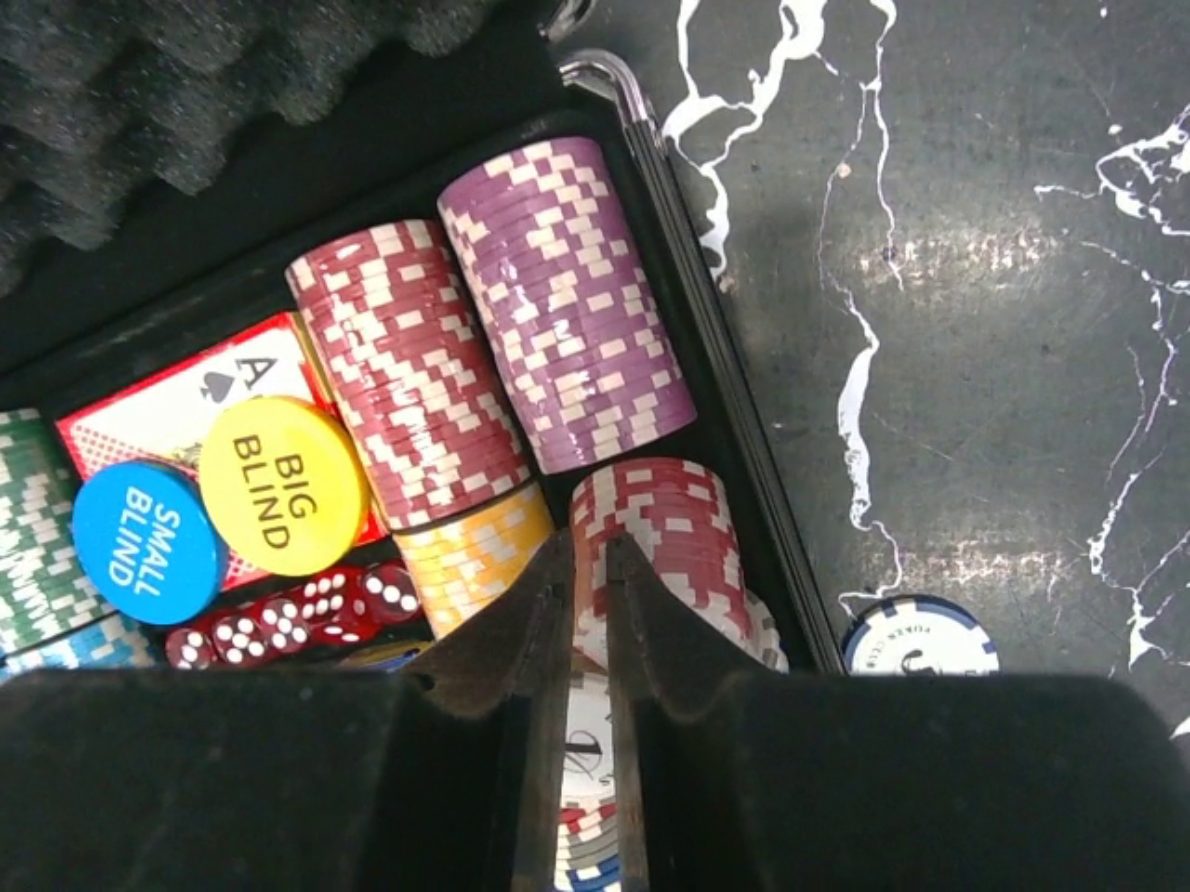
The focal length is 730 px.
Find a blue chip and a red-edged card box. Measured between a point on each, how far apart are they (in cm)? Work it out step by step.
Blue chip: pixel (151, 547), depth ≈ 21.1 cm
Red-edged card box: pixel (158, 419), depth ≈ 20.7 cm
Offset in the image plane ≈ 3.7 cm
Depth offset = 21.1 - 20.7 = 0.4 cm
Distance = sqrt(offset in the image plane^2 + depth offset^2) = sqrt(3.7^2 + 0.4^2) = 3.7 cm
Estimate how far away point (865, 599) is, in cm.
20.0
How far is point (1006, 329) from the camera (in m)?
0.177
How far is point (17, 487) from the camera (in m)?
0.211
